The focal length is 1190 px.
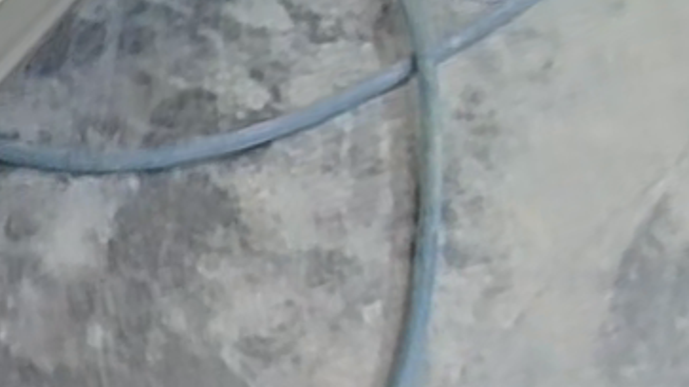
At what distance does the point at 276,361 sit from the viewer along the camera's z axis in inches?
33.38

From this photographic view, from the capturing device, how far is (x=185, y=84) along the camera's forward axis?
974 millimetres

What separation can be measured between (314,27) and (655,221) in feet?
1.04

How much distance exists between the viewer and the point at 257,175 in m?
0.93

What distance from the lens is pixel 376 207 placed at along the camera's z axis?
0.92 metres

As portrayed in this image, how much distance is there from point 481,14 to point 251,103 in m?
0.22

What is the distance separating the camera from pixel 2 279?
0.85 metres

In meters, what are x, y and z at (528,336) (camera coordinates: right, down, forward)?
(0.131, 0.103, 0.885)

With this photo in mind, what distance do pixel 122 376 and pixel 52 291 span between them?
85mm

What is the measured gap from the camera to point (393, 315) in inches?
34.42

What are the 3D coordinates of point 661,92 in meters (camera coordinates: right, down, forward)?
(0.258, -0.084, 1.020)

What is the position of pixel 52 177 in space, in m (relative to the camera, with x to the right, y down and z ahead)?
(-0.226, -0.012, 0.905)

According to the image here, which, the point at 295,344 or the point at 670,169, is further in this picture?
the point at 670,169

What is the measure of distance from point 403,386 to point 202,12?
375 mm

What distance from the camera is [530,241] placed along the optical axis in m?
0.93

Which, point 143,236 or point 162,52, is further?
point 162,52

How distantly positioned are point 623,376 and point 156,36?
1.495 feet

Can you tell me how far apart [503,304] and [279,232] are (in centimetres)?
17.2

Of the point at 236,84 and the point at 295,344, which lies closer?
the point at 295,344

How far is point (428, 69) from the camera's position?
38.59 inches

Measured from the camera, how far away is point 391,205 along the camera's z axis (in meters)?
0.93
